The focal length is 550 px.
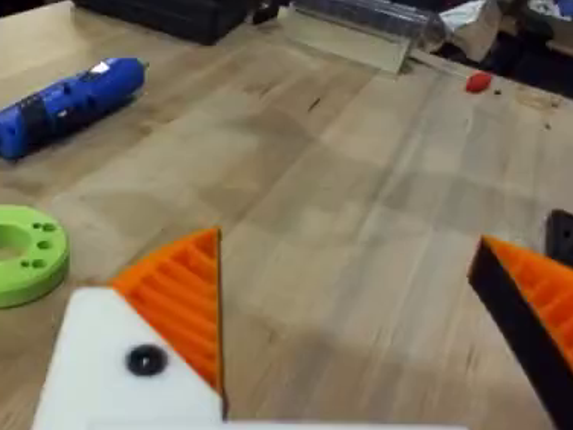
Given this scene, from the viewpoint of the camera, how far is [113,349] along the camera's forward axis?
12.8cm

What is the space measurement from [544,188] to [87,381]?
2.038ft

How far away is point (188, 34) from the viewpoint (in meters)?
0.768

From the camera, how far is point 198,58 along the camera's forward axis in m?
0.732

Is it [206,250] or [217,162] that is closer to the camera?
[206,250]

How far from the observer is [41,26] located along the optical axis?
70.5cm

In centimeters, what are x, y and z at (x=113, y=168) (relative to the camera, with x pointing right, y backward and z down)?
(-15.6, -48.7, -4.2)

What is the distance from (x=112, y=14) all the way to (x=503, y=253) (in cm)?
73.9

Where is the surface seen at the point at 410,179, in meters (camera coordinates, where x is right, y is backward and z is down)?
(0.126, -0.593, -0.037)

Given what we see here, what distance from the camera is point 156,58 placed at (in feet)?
2.305

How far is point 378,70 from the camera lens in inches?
33.03

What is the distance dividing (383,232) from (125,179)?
0.761 feet

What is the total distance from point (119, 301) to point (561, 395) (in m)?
0.121

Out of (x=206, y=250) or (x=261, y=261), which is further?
(x=261, y=261)

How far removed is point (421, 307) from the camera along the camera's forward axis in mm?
435

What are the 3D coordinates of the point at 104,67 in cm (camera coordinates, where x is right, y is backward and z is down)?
(-18.5, -55.0, -15.0)

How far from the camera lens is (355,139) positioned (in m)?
0.641

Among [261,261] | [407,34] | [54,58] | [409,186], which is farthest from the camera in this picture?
[407,34]

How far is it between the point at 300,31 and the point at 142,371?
2.619 ft

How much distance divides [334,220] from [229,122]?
18.3 centimetres

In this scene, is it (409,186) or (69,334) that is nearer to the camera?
(69,334)

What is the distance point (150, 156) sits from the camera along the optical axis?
51.5cm

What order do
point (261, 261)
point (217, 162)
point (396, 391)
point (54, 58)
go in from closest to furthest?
point (396, 391), point (261, 261), point (217, 162), point (54, 58)
